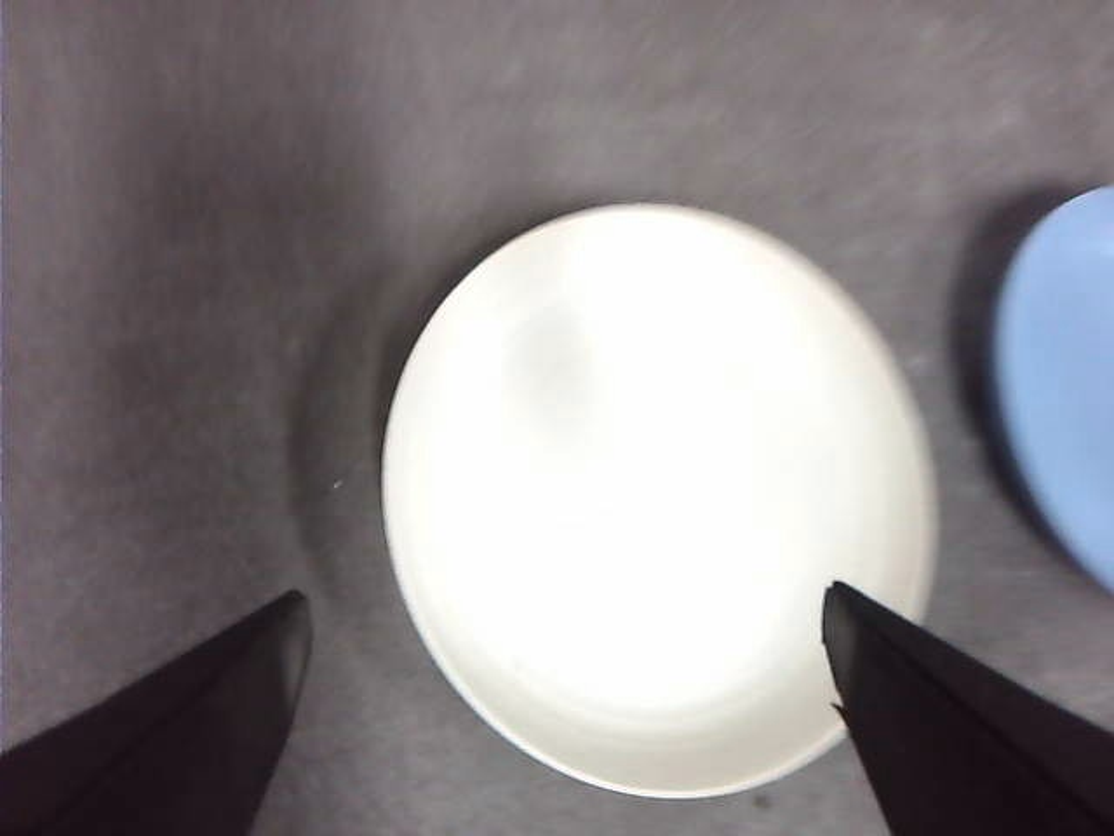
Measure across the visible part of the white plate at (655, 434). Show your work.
Real size ≈ 20.4 cm
Edge pixels: (502, 730), (809, 263)
Size in pixels = √((809 - 502)² + (730 - 263)²) = 559 px
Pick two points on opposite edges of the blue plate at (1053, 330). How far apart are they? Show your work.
Real size ≈ 14.2 cm
Edge pixels: (1053, 211), (1053, 532)
Size in pixels = 532 - 211 = 321 px
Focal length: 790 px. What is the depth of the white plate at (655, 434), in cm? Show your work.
Distance = focal length · real size / size in pixels = 790 · 20.4 / 559 = 28.8 cm
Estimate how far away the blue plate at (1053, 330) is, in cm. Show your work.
Distance = focal length · real size / size in pixels = 790 · 14.2 / 321 = 34.9 cm
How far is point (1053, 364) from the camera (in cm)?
36.3
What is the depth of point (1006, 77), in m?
0.395
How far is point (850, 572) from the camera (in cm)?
30.5
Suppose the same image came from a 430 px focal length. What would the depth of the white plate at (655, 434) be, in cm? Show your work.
Distance = focal length · real size / size in pixels = 430 · 20.4 / 559 = 15.7 cm
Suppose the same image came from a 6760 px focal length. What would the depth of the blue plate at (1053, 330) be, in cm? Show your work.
Distance = focal length · real size / size in pixels = 6760 · 14.2 / 321 = 299.0 cm
